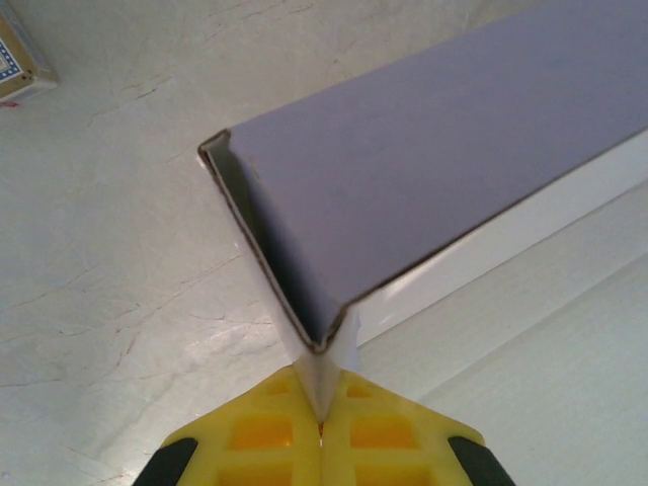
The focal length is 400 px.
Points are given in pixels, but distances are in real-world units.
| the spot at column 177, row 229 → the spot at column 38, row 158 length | 6.1 centimeters |
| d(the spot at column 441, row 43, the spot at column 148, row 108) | 13.2 centimeters |
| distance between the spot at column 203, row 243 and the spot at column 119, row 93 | 7.1 centimeters |
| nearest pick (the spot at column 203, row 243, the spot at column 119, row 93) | The spot at column 119, row 93 |
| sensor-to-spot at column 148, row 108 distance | 16.4 centimeters |
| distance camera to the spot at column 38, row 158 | 16.2 centimeters |
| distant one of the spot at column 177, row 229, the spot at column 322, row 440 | The spot at column 177, row 229 |
